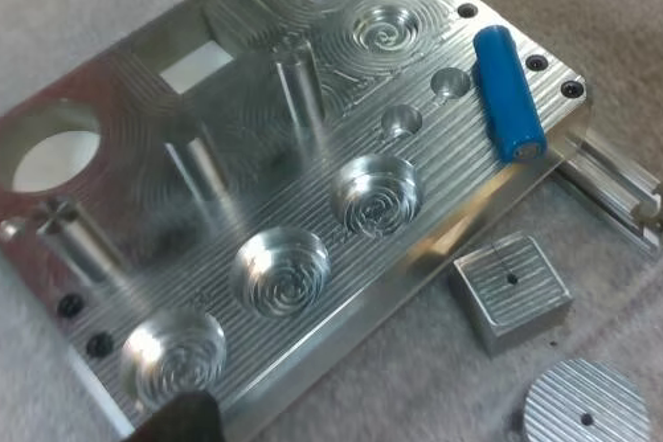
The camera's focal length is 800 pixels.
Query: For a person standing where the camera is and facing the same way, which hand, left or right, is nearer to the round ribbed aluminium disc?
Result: right
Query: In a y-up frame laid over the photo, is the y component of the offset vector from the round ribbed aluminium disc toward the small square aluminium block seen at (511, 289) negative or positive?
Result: positive
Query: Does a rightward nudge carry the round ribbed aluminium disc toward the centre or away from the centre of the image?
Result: away from the centre
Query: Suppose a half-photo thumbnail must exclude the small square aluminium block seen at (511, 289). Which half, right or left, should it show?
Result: left
